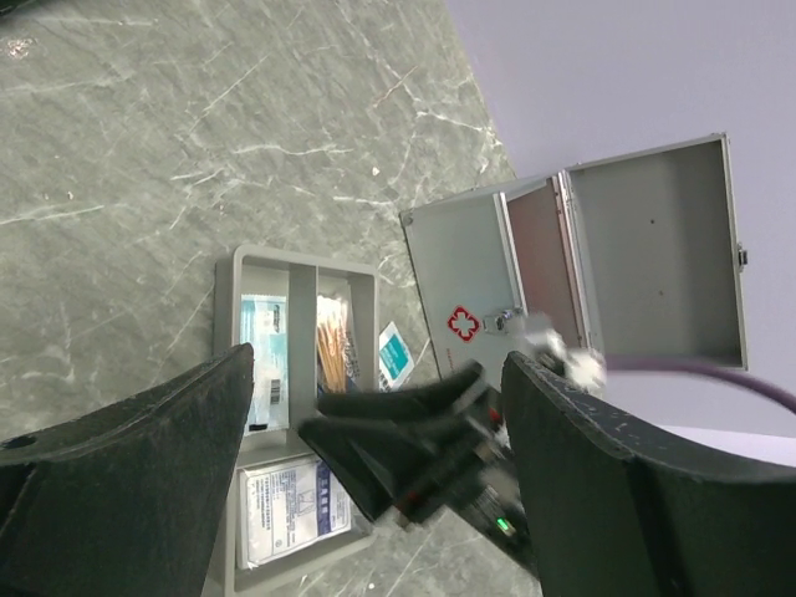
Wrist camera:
**Question:** Is the tray located at (296,268) less than 400 millimeters from where the fingers end?
**Answer:** Yes

**Question:** How far into the scene is the small blue sachet located at (397,352), counting from the camera?
**Answer:** About 488 millimeters

**Question:** Q: lateral offset of the small blue sachet located at (397,352) from the end effector's fingertips.
**Answer:** 4 millimeters to the right

